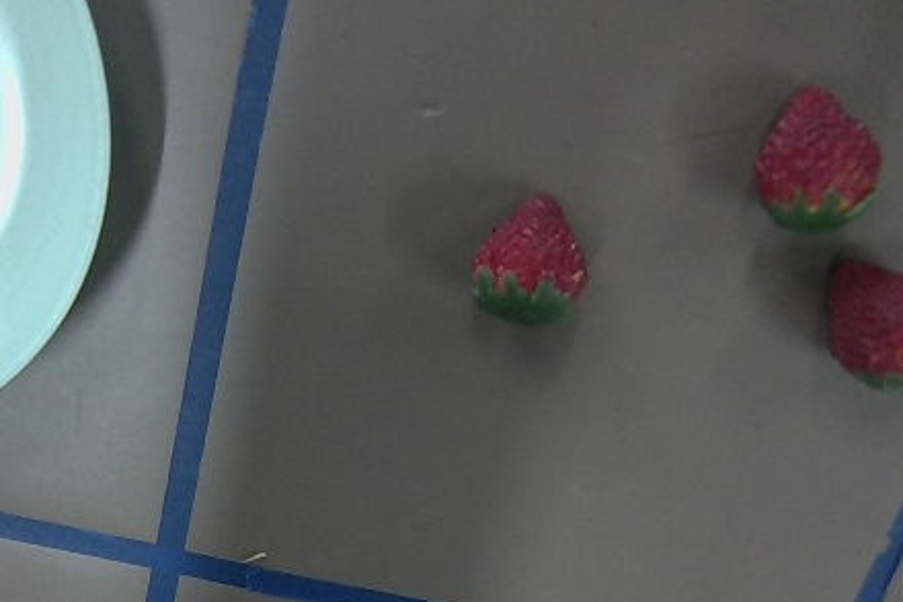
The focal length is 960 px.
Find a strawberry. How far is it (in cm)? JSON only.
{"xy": [819, 161], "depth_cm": 25.0}
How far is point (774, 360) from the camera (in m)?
0.299
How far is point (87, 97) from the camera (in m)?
0.258
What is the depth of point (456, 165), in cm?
27.9
